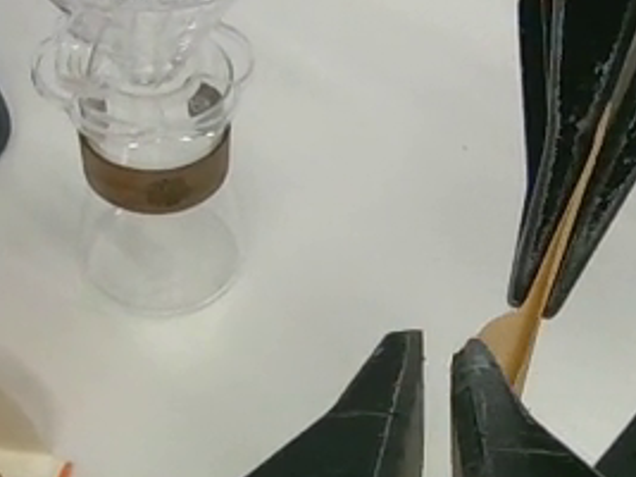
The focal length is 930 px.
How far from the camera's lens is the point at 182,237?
0.489 m

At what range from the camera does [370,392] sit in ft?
0.382

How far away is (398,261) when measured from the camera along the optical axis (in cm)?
55.4

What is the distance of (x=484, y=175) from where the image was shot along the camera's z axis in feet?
1.981

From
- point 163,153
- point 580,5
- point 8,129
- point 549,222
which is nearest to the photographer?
point 580,5

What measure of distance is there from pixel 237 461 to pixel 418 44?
1.155ft

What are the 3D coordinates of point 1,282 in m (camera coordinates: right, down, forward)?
(-0.168, 0.024, 0.520)

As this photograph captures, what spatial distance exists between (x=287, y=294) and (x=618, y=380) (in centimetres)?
19.4

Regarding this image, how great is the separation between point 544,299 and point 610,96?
0.047 meters

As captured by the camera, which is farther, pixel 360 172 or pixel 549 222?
pixel 360 172

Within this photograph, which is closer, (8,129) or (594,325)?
(594,325)

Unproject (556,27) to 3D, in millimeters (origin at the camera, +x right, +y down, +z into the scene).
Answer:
(44, -39, 169)

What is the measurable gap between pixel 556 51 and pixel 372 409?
0.090 metres

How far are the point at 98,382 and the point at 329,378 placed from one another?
0.386 feet

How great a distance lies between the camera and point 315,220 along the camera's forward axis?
22.33 inches

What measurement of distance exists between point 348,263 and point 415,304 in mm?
46

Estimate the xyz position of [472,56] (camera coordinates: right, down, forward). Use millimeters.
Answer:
(115, -135, 681)

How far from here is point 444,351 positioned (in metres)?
0.516

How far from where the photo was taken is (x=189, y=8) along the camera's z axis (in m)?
0.365

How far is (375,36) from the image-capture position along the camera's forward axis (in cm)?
68.4

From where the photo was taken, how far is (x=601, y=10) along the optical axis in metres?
0.161

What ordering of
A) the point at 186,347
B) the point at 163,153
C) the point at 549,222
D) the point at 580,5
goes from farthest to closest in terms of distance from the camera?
the point at 186,347 → the point at 163,153 → the point at 549,222 → the point at 580,5
